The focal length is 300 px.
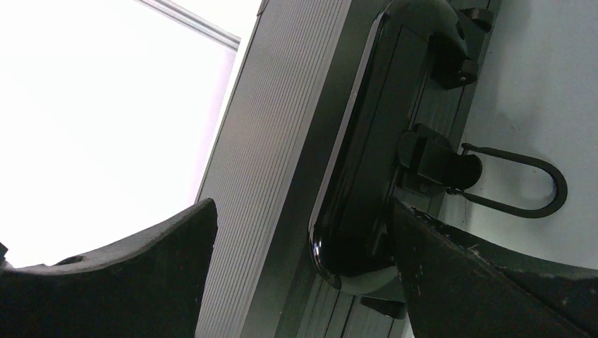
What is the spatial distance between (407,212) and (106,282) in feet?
0.34

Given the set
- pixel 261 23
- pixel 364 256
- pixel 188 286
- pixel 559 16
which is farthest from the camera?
pixel 261 23

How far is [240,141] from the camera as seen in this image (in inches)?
9.65

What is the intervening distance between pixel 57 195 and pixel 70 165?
0.07 meters

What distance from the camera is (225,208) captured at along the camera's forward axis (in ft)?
0.74

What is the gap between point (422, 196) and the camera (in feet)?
0.52

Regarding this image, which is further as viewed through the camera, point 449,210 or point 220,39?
point 220,39

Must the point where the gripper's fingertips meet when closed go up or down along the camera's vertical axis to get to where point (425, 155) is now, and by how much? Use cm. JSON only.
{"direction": "up", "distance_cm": 2.4}

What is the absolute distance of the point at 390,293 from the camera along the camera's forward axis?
0.14 m

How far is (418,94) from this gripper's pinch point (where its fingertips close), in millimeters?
81

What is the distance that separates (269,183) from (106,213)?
68.3 cm

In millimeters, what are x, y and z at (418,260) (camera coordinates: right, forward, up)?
(41, 107, -32)

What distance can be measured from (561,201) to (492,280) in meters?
0.10

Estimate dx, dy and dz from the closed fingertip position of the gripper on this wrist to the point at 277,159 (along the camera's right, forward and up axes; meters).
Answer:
(-0.013, 0.018, 0.023)

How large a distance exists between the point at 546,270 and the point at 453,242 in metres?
0.03

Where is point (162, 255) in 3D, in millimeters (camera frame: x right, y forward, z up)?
(-42, 91, -26)

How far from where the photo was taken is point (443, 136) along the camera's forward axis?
160mm

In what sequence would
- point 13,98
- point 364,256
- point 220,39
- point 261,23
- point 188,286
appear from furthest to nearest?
1. point 220,39
2. point 13,98
3. point 261,23
4. point 364,256
5. point 188,286

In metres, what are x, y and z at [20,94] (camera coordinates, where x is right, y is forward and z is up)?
(-0.591, 0.631, 0.161)

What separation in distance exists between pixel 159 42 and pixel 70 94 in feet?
0.81

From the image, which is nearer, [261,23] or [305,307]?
[305,307]

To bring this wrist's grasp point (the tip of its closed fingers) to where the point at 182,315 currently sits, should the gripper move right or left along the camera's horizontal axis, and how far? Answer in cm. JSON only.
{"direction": "left", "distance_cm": 4.1}

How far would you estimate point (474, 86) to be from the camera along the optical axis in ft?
0.60

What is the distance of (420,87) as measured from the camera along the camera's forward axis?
0.494 ft

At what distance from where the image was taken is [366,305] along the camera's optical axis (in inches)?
5.85

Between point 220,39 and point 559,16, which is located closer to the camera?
point 559,16

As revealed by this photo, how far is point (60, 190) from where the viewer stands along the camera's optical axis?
650mm
